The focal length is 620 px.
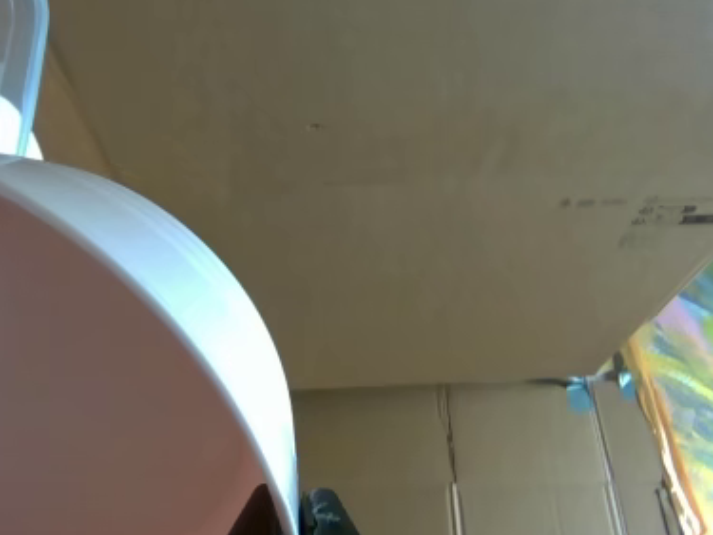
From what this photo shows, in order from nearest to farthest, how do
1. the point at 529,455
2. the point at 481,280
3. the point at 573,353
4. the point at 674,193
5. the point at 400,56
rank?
1. the point at 400,56
2. the point at 674,193
3. the point at 481,280
4. the point at 573,353
5. the point at 529,455

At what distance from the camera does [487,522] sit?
1178 mm

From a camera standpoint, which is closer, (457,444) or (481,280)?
(481,280)

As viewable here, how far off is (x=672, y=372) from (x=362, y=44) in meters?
1.147

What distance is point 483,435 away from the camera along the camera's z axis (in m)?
1.267

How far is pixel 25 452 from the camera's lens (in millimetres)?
122

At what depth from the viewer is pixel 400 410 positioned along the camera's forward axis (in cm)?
128.6

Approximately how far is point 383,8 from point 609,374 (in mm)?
1066

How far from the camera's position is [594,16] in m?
0.558

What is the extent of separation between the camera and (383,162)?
0.690 metres

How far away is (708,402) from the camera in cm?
135.8

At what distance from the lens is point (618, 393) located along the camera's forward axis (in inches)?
52.41

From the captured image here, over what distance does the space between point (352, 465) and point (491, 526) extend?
28.4 cm

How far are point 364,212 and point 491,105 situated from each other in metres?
0.202

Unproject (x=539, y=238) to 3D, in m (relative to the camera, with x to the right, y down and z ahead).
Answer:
(0.236, -0.036, 0.836)

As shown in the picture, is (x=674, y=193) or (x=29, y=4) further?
(x=674, y=193)

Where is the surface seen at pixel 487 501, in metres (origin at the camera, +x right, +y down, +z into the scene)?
(0.251, 0.452, 1.199)

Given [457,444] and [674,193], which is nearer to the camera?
[674,193]

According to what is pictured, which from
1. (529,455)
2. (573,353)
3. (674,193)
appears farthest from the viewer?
(529,455)

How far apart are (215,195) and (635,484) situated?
39.88 inches

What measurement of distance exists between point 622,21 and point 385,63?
20.5 centimetres

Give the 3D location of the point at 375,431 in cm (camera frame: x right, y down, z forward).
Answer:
(3.7, 33.5, 126.1)

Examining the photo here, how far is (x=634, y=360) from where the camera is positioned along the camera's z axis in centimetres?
139.8
